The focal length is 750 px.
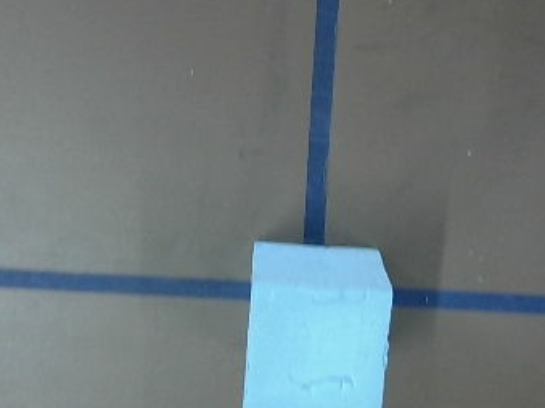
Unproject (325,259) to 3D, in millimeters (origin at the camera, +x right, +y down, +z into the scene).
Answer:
(24, 26, 343)

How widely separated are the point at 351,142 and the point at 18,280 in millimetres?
177

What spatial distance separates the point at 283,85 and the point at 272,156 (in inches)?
1.33

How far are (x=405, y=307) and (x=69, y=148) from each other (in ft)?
0.593

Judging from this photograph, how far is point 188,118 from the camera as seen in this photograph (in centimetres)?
35.1

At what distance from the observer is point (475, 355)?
376 mm

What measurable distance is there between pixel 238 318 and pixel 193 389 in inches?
1.79

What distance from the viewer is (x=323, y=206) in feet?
1.181

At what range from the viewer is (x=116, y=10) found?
340mm

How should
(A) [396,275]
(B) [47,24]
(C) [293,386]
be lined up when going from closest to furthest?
(C) [293,386], (B) [47,24], (A) [396,275]

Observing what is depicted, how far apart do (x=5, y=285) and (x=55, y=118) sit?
8.9 centimetres

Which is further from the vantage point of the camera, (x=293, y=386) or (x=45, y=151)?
(x=45, y=151)

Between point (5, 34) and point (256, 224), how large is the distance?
14.5 centimetres

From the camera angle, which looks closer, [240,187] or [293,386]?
[293,386]

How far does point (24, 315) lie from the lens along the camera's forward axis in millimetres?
376

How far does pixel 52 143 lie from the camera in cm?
35.5

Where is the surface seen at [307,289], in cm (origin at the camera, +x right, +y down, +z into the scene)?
(1.5, 3.5, 30.8)

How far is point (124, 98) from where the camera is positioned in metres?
0.349

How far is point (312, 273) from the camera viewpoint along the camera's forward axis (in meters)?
0.325

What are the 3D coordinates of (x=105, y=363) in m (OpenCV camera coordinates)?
(-0.085, 0.082, 0.381)

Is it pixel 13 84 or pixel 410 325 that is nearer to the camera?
pixel 13 84

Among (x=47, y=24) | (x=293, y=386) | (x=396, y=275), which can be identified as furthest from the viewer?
(x=396, y=275)

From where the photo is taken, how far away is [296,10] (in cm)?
33.8
